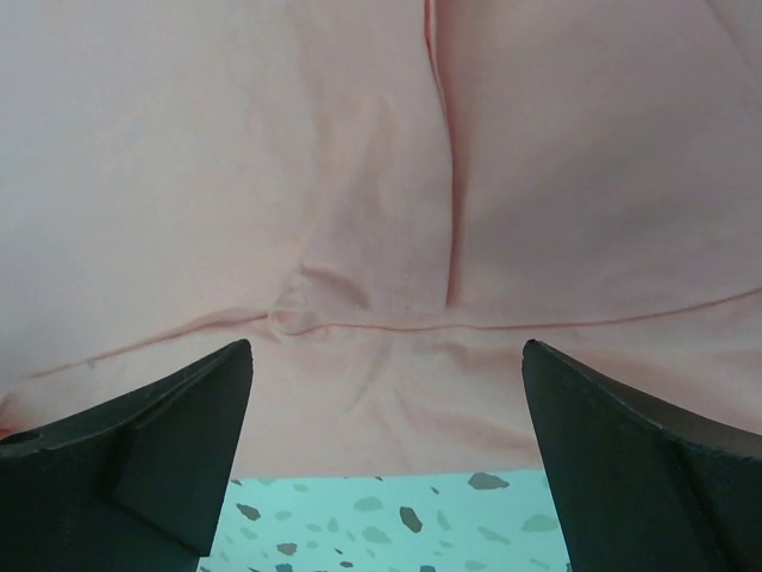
Fingertips: closer than 54mm to the pink cloth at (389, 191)? (Y/N) N
